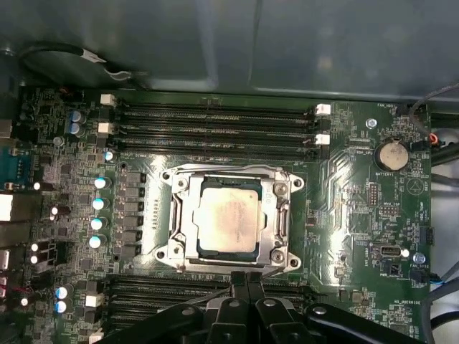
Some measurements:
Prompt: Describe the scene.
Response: A green circuit board sits inside a grey metal case, with a square metal-topped processor held in a frame near the middle. Long dark slots run above and below the processor, and a round silver battery is toward the right. Part of a black gripper is visible at the bottom edge.

Prompt: Depth to the motherboard at column 345, row 186, please. Roughly is fine.
Response: approximately 202 millimetres

Prompt: Width across the round coin battery at column 392, row 154, please. Roughly is fine.
Response: approximately 23 millimetres

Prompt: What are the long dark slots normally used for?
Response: They are normally used to hold a computer's memory modules.

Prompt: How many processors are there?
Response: There is one processor.

